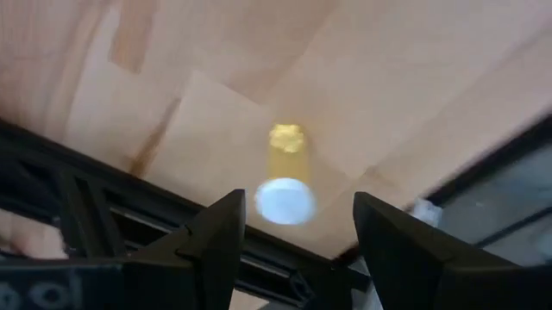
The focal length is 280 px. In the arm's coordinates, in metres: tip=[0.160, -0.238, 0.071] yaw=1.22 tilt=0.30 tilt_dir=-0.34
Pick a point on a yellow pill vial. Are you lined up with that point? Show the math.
Yellow pill vial: at (285, 197)
Where the gripper would land: (294, 110)
Error right in the picture ≈ -0.006 m
Error up in the picture ≈ -0.017 m
Picture right, in the arm's axes = (cos(yaw), sin(yaw)) = (cos(1.22), sin(1.22)) = (0.344, 0.939)
Picture up, in the arm's axes = (-sin(yaw), cos(yaw)) = (-0.939, 0.344)
Move = error right × picture right + error up × picture up = -0.006 × (0.344, 0.939) + (-0.017) × (-0.939, 0.344) = (0.014, -0.011) m
Goal = tip + move = (0.160, -0.238) + (0.014, -0.011) = (0.174, -0.249) m
Distance to move = √(0.014² + (-0.011)²) = 0.018 m
Lined up (within 0.02 m)? 0.018 < 0.02, so yes
